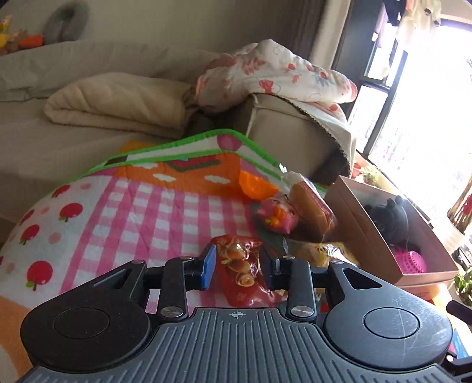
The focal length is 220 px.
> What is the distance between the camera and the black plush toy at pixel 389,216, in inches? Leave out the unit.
11.6
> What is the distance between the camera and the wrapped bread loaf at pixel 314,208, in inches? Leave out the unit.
9.6
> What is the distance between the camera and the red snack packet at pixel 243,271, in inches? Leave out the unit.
7.4
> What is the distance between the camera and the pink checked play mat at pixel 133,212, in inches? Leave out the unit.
8.9
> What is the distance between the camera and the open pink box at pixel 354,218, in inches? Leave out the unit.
10.2
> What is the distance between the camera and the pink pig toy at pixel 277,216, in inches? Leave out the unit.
9.7
